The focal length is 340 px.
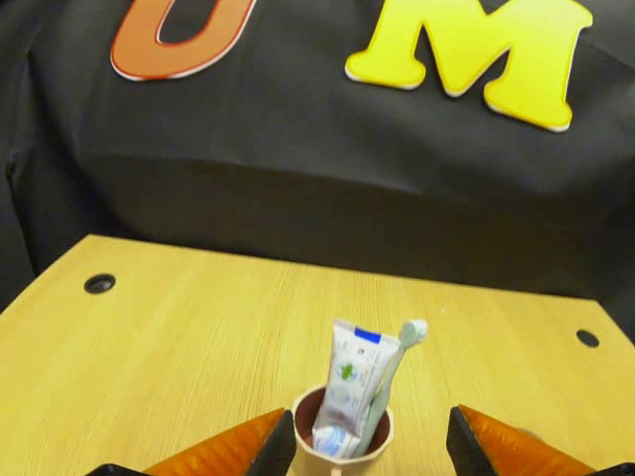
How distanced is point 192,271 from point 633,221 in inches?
29.77

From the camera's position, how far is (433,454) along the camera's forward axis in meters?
0.22

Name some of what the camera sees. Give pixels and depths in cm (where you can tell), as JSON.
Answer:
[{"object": "toothpaste", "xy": [350, 381]}, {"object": "cup", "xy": [343, 468], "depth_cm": 15.9}, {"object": "desktop", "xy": [186, 355], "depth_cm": 31.7}]

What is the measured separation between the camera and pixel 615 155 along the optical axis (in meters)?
0.36

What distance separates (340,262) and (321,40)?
1.238 ft

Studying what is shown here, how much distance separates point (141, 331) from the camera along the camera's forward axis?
1.106ft

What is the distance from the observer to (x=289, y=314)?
1.313ft

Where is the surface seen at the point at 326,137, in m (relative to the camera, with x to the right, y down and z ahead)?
(0.007, -0.155, 0.430)

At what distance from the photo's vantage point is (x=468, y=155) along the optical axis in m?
0.41

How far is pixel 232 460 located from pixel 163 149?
0.48 metres

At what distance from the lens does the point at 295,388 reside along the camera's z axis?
0.29 meters

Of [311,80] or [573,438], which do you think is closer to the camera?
[573,438]

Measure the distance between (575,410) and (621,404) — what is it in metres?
0.10

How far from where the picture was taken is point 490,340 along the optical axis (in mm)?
375

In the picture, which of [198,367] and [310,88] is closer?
[198,367]

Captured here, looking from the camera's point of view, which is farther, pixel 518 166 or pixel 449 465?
pixel 518 166

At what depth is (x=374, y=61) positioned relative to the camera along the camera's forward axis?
0.39 metres

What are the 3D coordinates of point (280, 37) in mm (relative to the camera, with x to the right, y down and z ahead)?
(-70, -324, 388)
